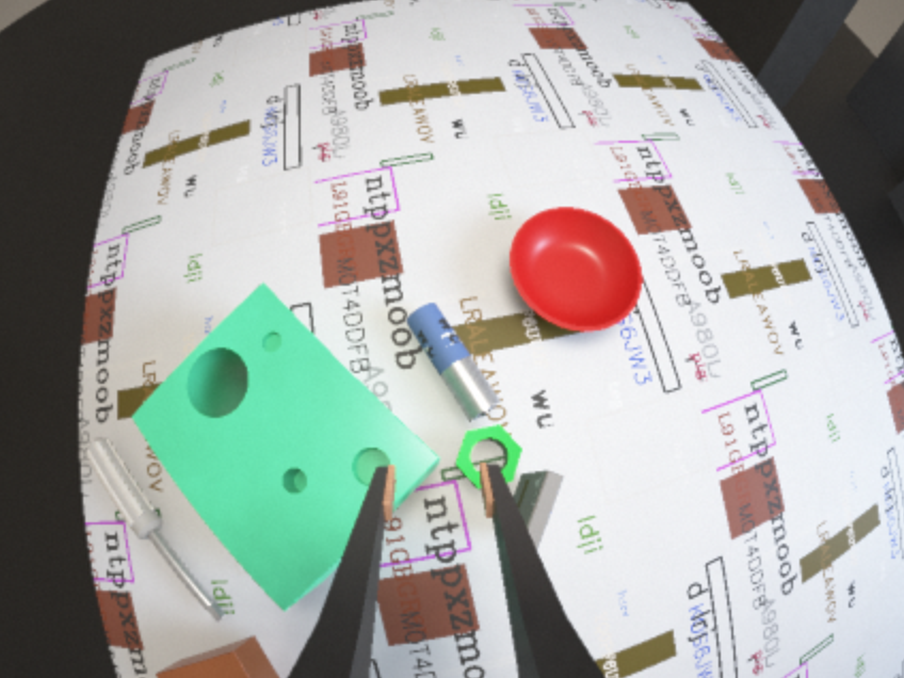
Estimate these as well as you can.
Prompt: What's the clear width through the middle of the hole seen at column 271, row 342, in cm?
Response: 1.0

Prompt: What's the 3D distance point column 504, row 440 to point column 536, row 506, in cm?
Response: 5.9

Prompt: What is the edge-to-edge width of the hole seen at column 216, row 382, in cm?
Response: 3.4

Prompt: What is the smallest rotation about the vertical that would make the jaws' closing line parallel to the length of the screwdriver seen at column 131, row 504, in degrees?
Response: 44

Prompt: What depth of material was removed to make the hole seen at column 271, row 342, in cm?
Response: 0.4

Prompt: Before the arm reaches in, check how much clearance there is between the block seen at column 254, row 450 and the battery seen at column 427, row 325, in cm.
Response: 2.9

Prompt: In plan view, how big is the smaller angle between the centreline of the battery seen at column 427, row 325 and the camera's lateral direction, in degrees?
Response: 58

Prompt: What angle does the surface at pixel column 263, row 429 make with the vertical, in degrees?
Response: 90

